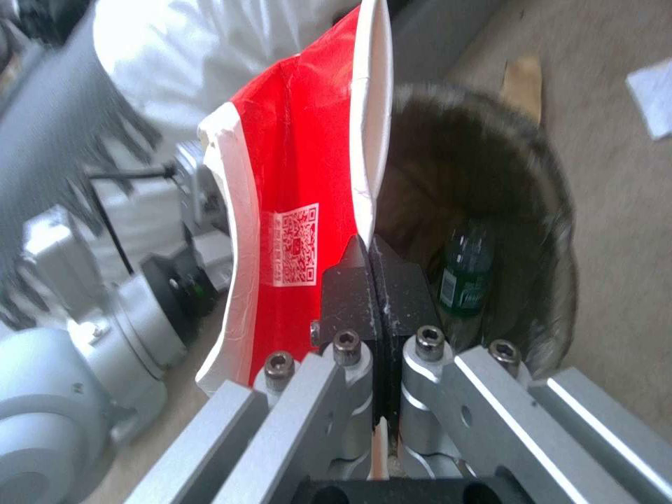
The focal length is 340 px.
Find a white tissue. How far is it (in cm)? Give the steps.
Pixel: (652, 87)
Edge pixels: (649, 67), (649, 132)
Apparent size = 132 - 67 = 65 px
Physical size ≈ 12.0 cm
Distance = focal length · physical size / apparent size = 340 · 12.0 / 65 = 62.8 cm
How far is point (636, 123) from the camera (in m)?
0.654
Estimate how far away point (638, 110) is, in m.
0.661
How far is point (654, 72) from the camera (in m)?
0.673
